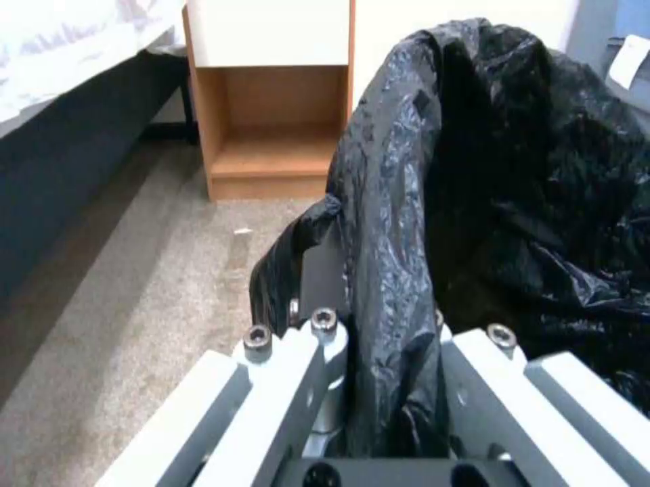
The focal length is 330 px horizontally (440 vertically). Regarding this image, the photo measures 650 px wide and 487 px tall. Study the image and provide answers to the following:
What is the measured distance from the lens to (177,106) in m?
1.213

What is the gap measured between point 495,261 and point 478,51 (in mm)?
101

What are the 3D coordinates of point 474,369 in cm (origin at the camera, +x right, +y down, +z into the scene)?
(3.5, 2.2, 7.6)

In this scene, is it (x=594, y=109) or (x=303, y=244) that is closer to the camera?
(x=303, y=244)

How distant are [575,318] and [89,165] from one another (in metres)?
0.658

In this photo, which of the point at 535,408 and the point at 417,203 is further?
the point at 417,203

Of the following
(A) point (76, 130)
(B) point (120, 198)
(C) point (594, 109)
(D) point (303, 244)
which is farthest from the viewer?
(B) point (120, 198)

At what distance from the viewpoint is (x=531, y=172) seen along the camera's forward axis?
0.617 feet

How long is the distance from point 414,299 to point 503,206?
0.142 m

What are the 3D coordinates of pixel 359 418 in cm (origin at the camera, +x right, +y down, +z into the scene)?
(1.0, 3.7, 9.1)

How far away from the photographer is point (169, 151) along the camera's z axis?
1.146 m

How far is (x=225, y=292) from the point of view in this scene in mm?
716

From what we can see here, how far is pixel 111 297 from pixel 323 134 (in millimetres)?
698

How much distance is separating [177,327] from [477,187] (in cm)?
59.9

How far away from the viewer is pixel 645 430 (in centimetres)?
6.3

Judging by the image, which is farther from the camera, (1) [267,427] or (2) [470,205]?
(2) [470,205]

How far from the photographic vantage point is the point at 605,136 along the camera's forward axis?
172 mm

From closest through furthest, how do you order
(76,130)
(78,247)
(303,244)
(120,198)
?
(303,244) → (76,130) → (78,247) → (120,198)

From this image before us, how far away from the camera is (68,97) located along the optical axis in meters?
0.489

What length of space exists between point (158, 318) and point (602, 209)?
683 mm

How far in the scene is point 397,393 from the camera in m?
0.083

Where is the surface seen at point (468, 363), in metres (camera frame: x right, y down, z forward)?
(0.035, 0.022, 0.079)

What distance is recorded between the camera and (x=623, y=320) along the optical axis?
0.190 meters
